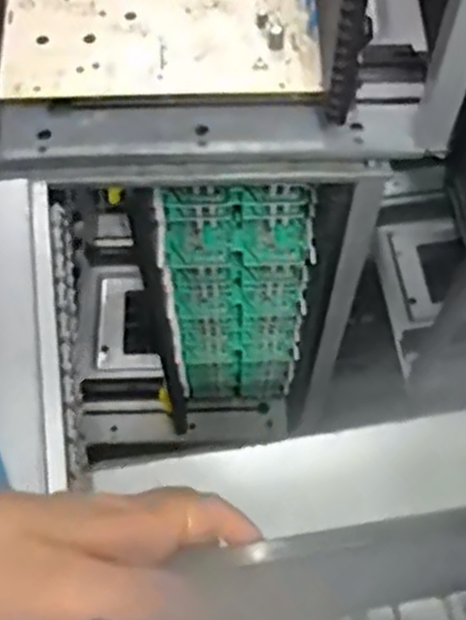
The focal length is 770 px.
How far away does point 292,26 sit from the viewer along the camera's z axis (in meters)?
0.518

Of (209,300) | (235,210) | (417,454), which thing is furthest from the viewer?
(209,300)

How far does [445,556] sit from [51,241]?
0.892 ft

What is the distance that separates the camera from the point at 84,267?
117.8 cm

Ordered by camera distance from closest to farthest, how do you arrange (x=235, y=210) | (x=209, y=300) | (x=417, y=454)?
(x=417, y=454)
(x=235, y=210)
(x=209, y=300)

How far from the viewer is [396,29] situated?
0.565m

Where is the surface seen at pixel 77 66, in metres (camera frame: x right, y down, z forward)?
(-0.099, -0.156, 0.507)

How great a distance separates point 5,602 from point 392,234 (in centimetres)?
97.7

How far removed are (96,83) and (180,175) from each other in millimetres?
78

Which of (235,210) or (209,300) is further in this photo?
(209,300)

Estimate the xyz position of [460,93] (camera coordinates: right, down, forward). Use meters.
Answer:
(0.136, -0.129, 0.459)

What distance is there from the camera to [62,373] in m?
0.416

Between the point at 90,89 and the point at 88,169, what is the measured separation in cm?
5.0

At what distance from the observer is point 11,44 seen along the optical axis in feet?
1.689

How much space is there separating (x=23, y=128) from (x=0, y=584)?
0.333 metres

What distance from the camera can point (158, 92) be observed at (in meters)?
0.500

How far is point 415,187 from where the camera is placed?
119.0cm

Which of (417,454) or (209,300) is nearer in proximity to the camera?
(417,454)

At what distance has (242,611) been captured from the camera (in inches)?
13.77

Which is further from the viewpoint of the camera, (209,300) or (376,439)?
(209,300)

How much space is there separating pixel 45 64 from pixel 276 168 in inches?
6.36

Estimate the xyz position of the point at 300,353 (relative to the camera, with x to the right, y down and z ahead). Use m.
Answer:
(0.072, 0.046, 0.817)

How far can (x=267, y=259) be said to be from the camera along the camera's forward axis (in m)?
0.643
